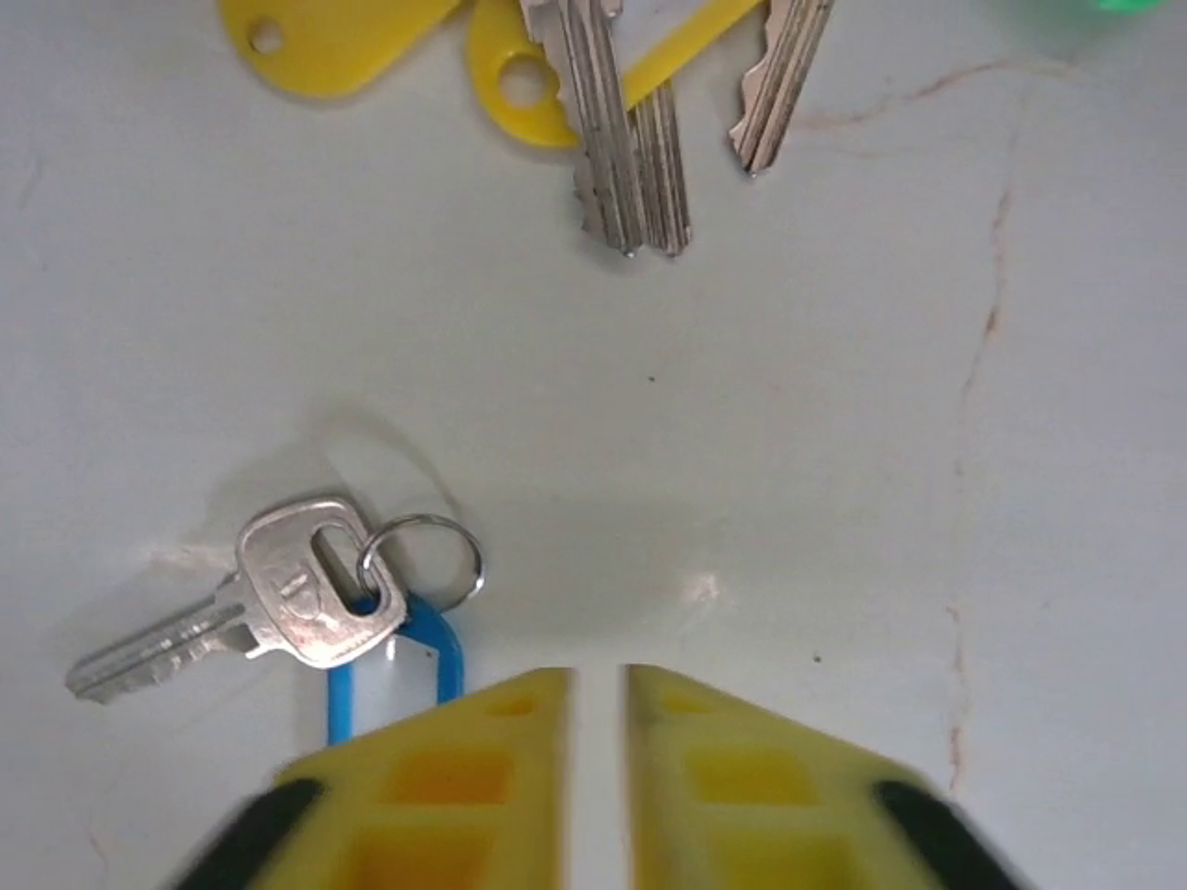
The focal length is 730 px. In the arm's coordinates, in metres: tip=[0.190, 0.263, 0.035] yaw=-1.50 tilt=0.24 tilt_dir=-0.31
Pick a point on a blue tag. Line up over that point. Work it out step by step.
Blue tag: at (446, 653)
Where the gripper would land: (587, 624)
Offset right in the picture ≈ -0.022 m
Offset up in the picture ≈ -0.003 m
Picture right, in the arm's axes = (cos(yaw), sin(yaw)) = (cos(-1.50), sin(-1.50)) = (0.071, -0.997)
Picture up, in the arm's axes = (-sin(yaw), cos(yaw)) = (0.997, 0.071)
Move = offset right * picture right + offset up * picture up = -0.022 * (0.071, -0.997) + (-0.003) * (0.997, 0.071) = (-0.005, 0.022) m
Target = tip + move = (0.190, 0.263) + (-0.005, 0.022) = (0.185, 0.285) m
Length of the move = sqrt((-0.005)^2 + 0.022^2) = 0.023 m
Lined up before the move (within 0.02 m)? 0.023 >= 0.02, so no
